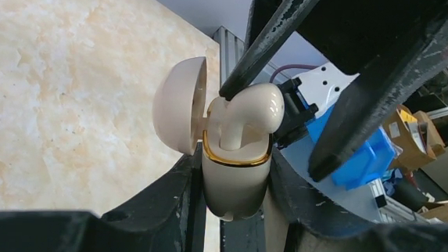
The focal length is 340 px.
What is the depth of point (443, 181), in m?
4.18
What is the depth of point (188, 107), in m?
0.10
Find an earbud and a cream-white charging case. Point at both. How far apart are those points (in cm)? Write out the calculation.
Earbud: pixel (254, 109), depth ≈ 9.5 cm
Cream-white charging case: pixel (236, 169), depth ≈ 9.8 cm
Difference in the image plane ≈ 1.8 cm
Depth difference = 9.8 - 9.5 = 0.3 cm
Total distance = sqrt(difference in the image plane^2 + depth difference^2) = sqrt(1.8^2 + 0.3^2) = 1.8 cm
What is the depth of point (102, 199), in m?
0.37
